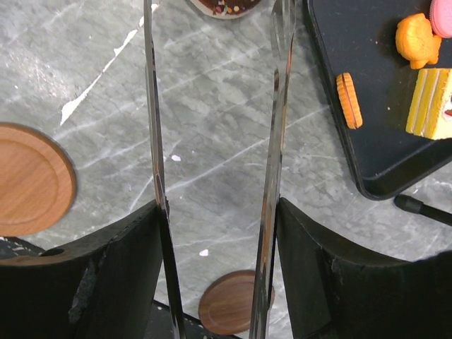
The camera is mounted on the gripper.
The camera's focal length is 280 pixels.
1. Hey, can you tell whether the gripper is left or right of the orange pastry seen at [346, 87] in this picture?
Left.
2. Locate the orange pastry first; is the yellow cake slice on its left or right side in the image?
Right.
